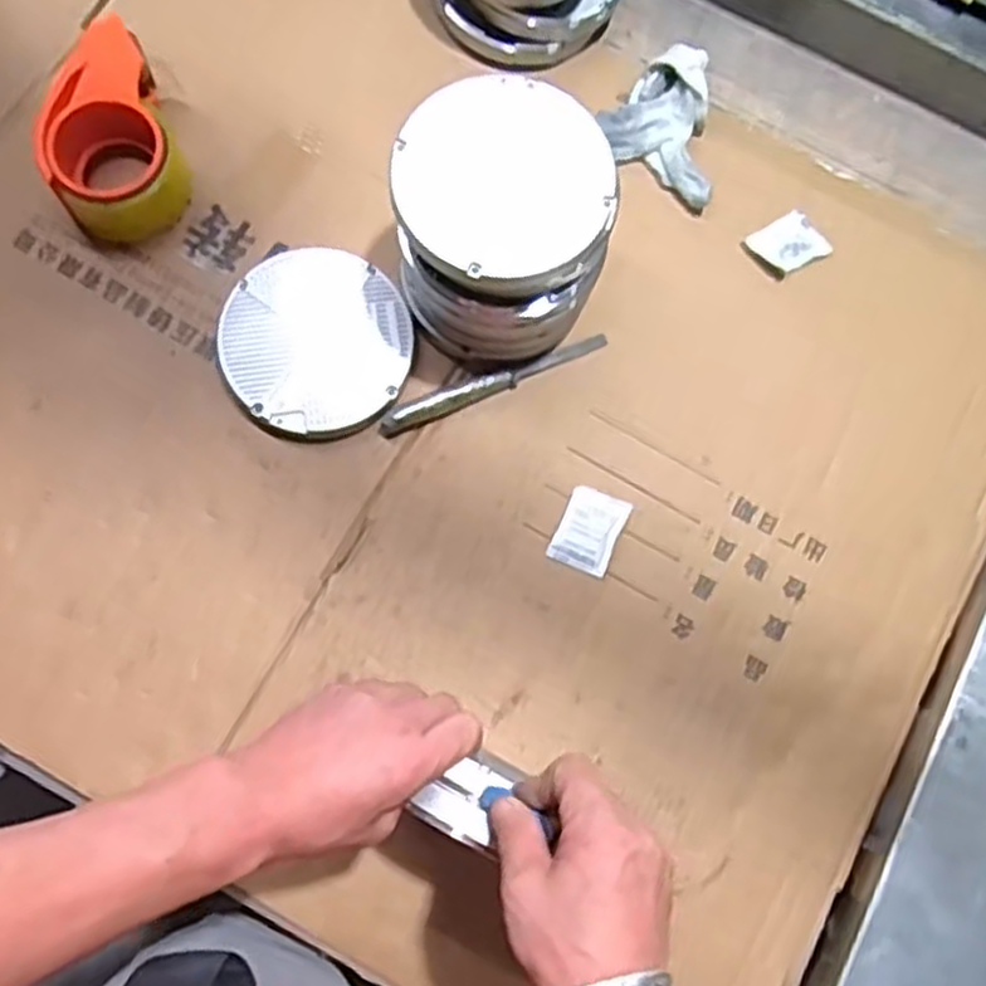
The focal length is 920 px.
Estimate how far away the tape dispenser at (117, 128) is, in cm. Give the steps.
Opposite edges: (82, 32), (160, 234)
Real size ~ 16.0 cm
Apparent size = sqrt((160 - 82)**2 + (234 - 32)**2) = 217 px
Distance from the camera = focal length * real size / apparent size = 920 * 16.0 / 217 = 67.8 cm
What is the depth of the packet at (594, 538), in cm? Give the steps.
Opposite edges: (605, 493), (572, 568)
Real size ~ 5.9 cm
Apparent size = sqrt((605 - 572)**2 + (568 - 493)**2) = 82 px
Distance from the camera = focal length * real size / apparent size = 920 * 5.9 / 82 = 66.2 cm
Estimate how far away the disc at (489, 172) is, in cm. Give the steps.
Opposite edges: (389, 186), (618, 186)
Real size ~ 14.5 cm
Apparent size = 618 - 389 = 229 px
Distance from the camera = focal length * real size / apparent size = 920 * 14.5 / 229 = 58.3 cm
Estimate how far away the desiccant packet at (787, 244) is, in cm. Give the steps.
Opposite edges: (759, 262), (817, 229)
Real size ~ 5.2 cm
Apparent size = sqrt((817 - 759)**2 + (262 - 229)**2) = 67 px
Distance from the camera = focal length * real size / apparent size = 920 * 5.2 / 67 = 71.4 cm
